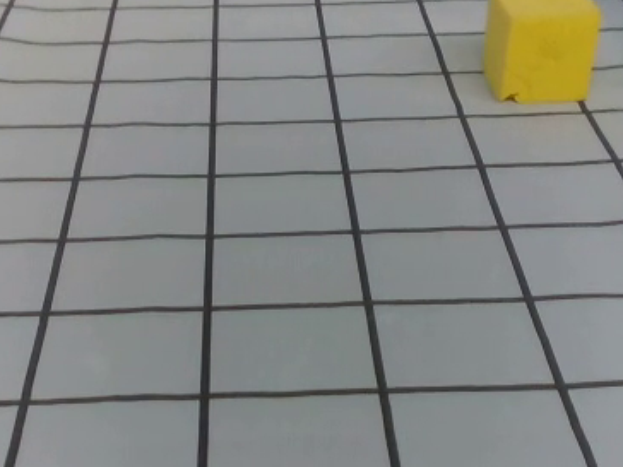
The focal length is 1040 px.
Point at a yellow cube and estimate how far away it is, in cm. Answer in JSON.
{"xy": [543, 23], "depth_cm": 40.6}
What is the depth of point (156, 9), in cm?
51.4
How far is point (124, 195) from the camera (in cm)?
37.5
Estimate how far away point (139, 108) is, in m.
0.429
